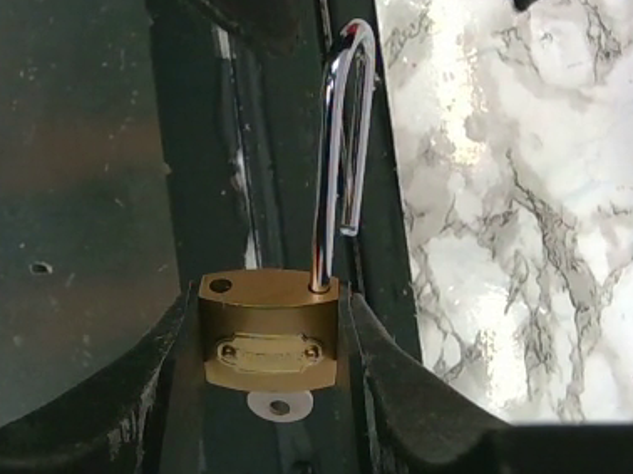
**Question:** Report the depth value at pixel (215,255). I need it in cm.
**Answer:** Roughly 42.1 cm.

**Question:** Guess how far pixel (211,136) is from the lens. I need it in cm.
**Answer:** Roughly 41.8 cm.

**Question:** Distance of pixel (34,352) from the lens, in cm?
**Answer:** Roughly 50.8 cm.

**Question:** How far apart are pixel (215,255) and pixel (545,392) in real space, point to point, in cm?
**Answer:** Roughly 21.0 cm.

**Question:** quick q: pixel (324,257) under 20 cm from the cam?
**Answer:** Yes.

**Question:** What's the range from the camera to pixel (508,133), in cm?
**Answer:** Roughly 33.6 cm.

